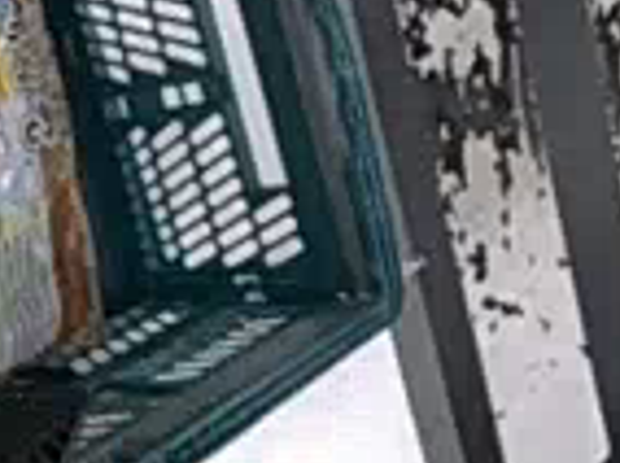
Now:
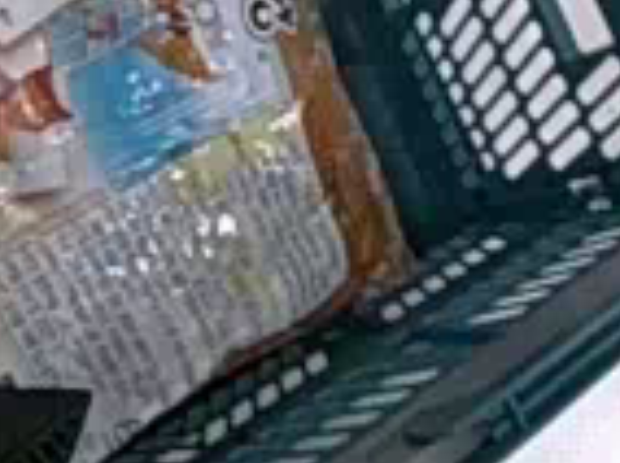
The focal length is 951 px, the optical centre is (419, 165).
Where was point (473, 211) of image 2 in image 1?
[152, 289]
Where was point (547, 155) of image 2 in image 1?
[223, 254]
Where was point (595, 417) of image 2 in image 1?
out of view
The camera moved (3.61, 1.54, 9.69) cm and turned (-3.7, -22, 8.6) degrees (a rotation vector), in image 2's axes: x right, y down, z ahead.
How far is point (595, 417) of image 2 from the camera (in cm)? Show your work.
Match in image 1: out of view, so can't triangulate
Depth by eye ~ 39.8 cm
